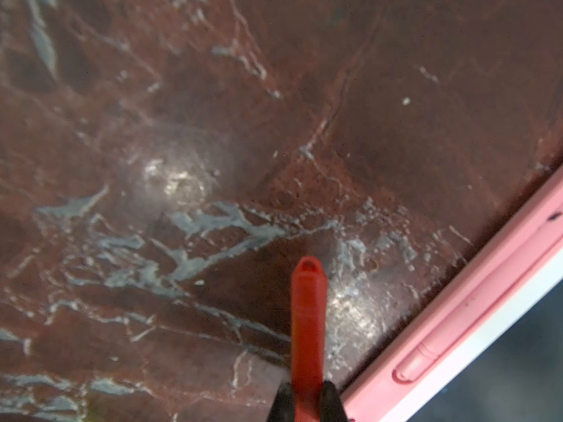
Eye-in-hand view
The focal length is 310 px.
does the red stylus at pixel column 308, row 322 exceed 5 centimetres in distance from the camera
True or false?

true

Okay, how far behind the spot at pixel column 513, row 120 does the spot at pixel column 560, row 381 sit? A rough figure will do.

by 3 centimetres

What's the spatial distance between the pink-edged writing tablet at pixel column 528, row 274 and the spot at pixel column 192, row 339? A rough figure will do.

roughly 11 centimetres

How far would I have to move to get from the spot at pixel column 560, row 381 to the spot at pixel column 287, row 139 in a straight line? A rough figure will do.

13 centimetres

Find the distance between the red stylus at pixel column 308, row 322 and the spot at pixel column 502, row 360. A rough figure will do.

Straight line: 7 centimetres.

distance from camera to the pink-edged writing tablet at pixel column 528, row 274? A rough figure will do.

The camera is 9 centimetres from the pink-edged writing tablet at pixel column 528, row 274.

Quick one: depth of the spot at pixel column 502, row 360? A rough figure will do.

Estimated at 10 centimetres.

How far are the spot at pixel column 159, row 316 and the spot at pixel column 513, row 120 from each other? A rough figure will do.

~11 centimetres

